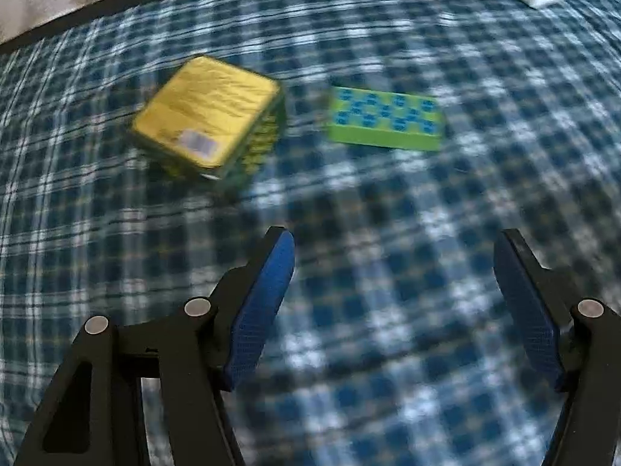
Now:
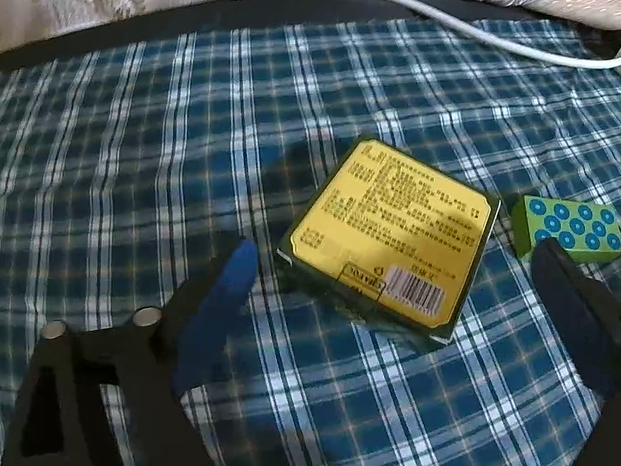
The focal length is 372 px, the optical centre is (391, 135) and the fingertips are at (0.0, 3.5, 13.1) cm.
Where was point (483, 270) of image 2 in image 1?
[292, 146]
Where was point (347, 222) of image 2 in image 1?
[168, 106]
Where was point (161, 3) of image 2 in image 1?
out of view
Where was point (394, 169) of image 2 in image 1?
[208, 71]
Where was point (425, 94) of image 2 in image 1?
[292, 25]
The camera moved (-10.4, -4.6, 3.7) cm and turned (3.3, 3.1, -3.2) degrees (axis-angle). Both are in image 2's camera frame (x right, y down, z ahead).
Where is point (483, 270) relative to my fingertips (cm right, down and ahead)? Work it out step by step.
Match in image 1: (292, 146)
Lens distortion: small
With the camera's turn undone = (292, 146) rotated by (-3.3, -3.1, 3.2) degrees = (269, 162)
Parallax in x = 269 − 483 = -214 px
Pixels from centre = 269 − 391 = -122 px
Depth = (focal length × move right − pixels from centre × move ahead) ÷ parallax = (372 × (-10.4) − (-122) × 3.7) ÷ (-214) = (-3868.8 − (-451.4)) ÷ (-214) = -3417.4 ÷ (-214) = 16.0 cm
Right of the camera ≈ 4.3 cm
Down from the camera ≈ 6.2 cm
Offset = (right, down, depth) − fingertips = (4.3, 6.2, 16.0) − (0.0, 3.5, 13.1) = (4.3, 2.7, 2.9) cm
Would closing now pinch that exact spot? no
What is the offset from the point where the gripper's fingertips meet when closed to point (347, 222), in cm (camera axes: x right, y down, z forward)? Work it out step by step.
Match in image 1: (168, 106)
Lens distortion: too large to triangulate
Depth ≈ 12.4 cm
Right of the camera = (x − centre x) × depth ÷ focal length = (347 − 391) × 12.4 ÷ 372 = -1.5 cm
Down from the camera = (y − centre y) × depth ÷ focal length = (222 − 135) × 12.4 ÷ 372 = 2.9 cm
Offset = (right, down, depth) − fingertips = (-1.5, 2.9, 12.4) − (0.0, 3.5, 13.1) = (-1.5, -0.6, -0.7) cm
Would closing now pinch that exact spot? yes
